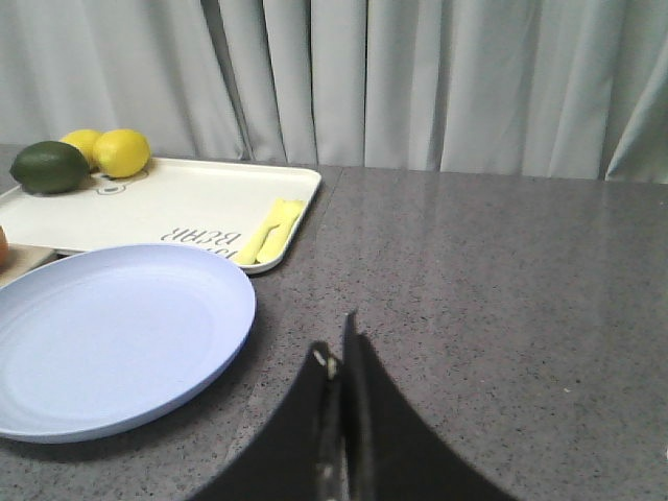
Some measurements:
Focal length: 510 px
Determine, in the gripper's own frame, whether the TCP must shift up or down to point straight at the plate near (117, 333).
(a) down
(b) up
a
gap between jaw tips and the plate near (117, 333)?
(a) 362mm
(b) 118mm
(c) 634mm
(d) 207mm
a
